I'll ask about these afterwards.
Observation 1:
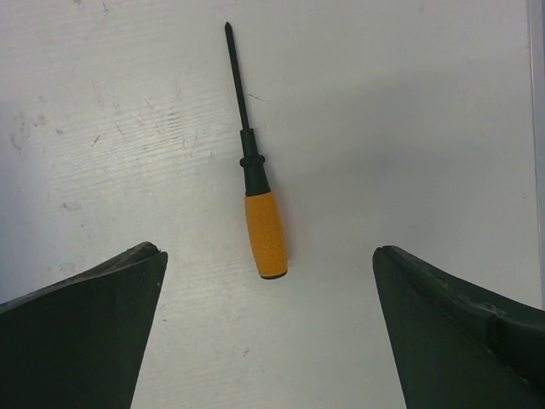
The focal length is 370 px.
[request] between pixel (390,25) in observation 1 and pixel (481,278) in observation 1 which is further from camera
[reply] pixel (481,278) in observation 1
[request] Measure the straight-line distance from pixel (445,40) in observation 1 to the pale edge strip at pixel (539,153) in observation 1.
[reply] 4.3 inches
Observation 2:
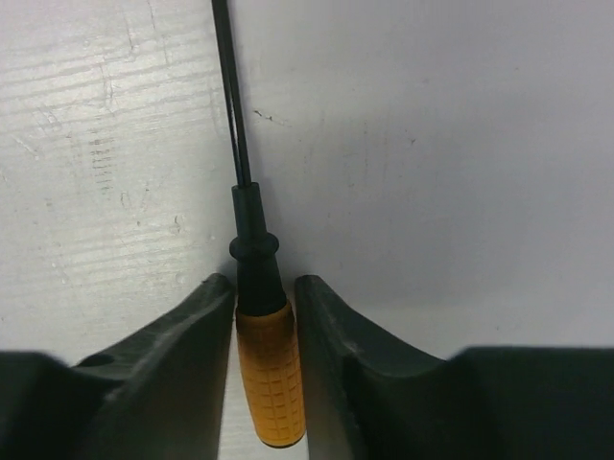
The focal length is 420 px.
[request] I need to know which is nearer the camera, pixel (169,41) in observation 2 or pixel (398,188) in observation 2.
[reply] pixel (169,41) in observation 2
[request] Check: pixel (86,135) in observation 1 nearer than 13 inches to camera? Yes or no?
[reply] yes
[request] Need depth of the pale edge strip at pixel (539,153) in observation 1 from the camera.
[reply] 10.2 inches
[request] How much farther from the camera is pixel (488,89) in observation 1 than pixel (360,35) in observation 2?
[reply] 4.6 inches
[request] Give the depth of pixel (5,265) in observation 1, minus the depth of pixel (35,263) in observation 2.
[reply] 4.5 inches
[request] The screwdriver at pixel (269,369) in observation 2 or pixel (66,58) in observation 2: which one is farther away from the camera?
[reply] the screwdriver at pixel (269,369) in observation 2
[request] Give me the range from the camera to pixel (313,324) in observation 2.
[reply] 3.9 inches
